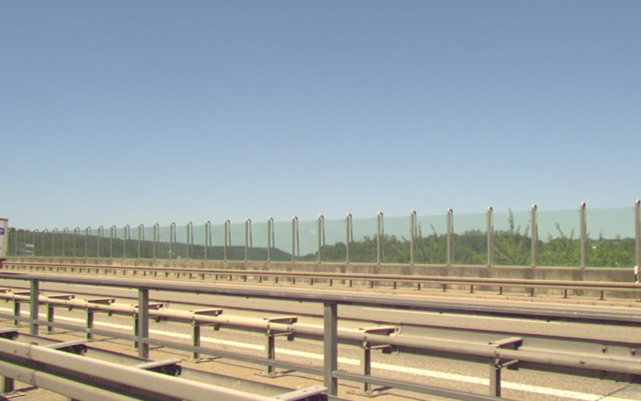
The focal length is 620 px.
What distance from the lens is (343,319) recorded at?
14.4 metres

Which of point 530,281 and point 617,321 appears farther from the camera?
point 530,281

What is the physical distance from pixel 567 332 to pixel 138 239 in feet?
124

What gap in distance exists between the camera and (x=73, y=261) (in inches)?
2034

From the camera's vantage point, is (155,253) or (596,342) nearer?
(596,342)

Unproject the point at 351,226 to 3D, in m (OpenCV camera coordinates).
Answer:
(1.63, 1.29, 31.64)

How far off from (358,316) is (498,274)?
1176cm

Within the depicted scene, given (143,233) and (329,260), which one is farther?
(143,233)

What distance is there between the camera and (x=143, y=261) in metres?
44.5

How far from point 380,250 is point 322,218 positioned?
430cm

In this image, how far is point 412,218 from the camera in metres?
28.7

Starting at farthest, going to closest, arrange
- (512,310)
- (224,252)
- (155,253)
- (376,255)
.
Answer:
(155,253) > (224,252) > (376,255) > (512,310)

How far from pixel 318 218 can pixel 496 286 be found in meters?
11.5

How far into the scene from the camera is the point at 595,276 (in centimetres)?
2262

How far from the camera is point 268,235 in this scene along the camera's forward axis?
116 ft

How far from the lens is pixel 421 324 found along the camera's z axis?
1333cm

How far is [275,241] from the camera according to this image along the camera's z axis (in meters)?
34.9

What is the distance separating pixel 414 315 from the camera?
52.4 feet

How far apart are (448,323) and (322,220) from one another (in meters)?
19.7

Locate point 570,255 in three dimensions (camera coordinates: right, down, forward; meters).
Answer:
(13.20, 2.84, 31.67)

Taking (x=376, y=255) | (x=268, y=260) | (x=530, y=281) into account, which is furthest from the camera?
(x=268, y=260)

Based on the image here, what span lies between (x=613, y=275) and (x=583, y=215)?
2.46 meters

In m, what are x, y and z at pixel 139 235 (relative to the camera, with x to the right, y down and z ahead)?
(-13.04, 2.51, 45.18)
